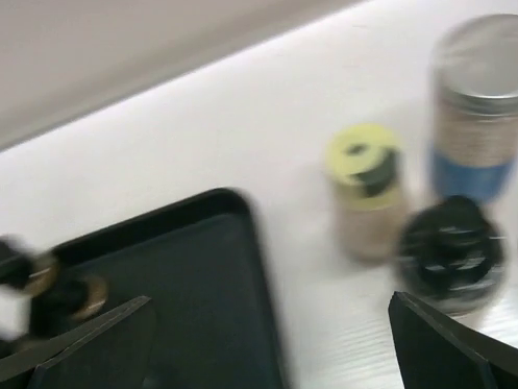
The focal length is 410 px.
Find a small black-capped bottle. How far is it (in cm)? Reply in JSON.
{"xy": [448, 258], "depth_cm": 20.1}
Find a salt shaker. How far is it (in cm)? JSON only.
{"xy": [497, 63], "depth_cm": 20.0}
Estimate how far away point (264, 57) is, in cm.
46.5
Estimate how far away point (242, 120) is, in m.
0.436
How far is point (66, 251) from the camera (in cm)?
40.5
